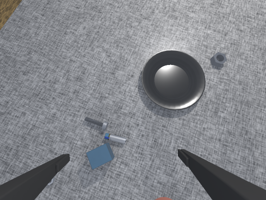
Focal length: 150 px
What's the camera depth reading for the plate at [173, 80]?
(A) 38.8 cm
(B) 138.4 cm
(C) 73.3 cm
(A)
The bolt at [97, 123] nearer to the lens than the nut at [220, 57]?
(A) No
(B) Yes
(B)
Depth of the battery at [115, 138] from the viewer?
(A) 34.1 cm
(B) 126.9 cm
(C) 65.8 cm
(A)
